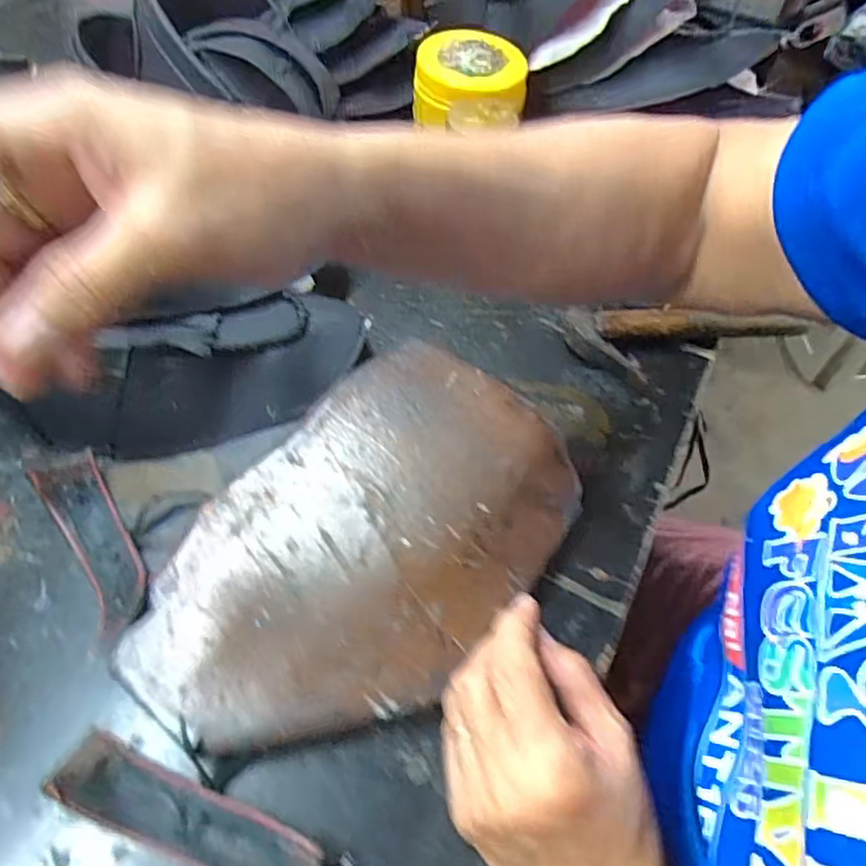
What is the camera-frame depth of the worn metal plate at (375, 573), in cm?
35.7
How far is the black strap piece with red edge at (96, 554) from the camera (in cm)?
35.3
